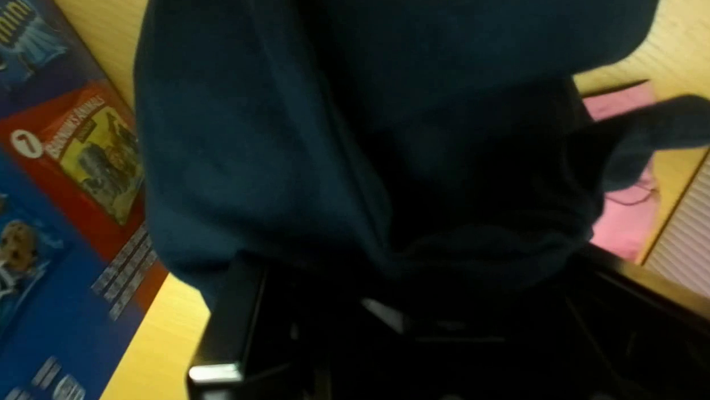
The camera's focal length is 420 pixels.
Looking at this photo, is pixel (55, 373) farther from the camera than pixel (168, 348)?

Nope.

How far does pixel (54, 362) lie from the point of view of this shot? Report lengths in cm.

16.5

i need the depth for pixel (593, 102)
Report lengths in cm.

28.7

does pixel (95, 338) sit closer to the lens than pixel (105, 102) does

Yep.

